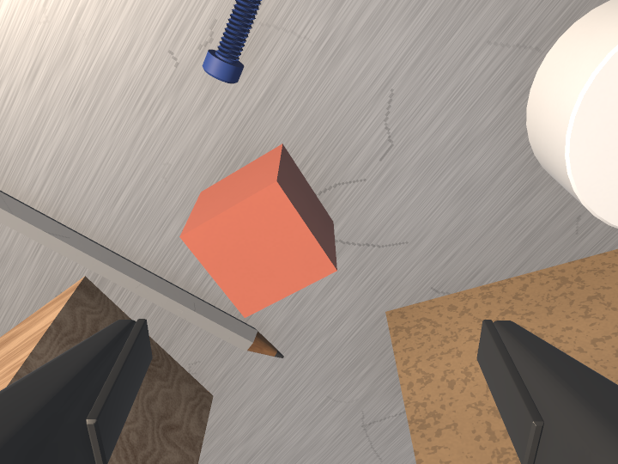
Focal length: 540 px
Prompt: So how far is the box at pixel (450, 345) from the cube at pixel (262, 233)? Answer in centimetres. Answer in a sentence.
Response: My estimate is 6.1 cm.

Prompt: So how far is the pencil at pixel (130, 276) from the block at pixel (160, 398)? Answer in centimetres. Answer in a sentence.
Response: My estimate is 3.9 cm.

Prompt: So how far is the bolt at pixel (232, 43) from the spot at pixel (401, 119)? Answer in centimetres. Answer in a sentence.
Response: My estimate is 4.7 cm.

